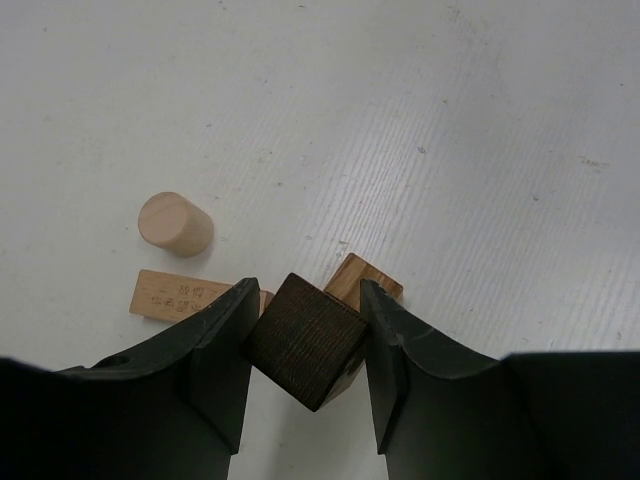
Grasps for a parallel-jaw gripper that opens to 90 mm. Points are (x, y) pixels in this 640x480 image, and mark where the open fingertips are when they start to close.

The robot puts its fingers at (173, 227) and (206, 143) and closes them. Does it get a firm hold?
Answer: No

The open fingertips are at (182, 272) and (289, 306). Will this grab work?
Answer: No

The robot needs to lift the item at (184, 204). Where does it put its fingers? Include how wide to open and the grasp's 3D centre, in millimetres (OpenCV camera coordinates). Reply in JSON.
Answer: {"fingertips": [[160, 269], [207, 190]], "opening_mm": 51, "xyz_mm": [-78, -9, 221]}

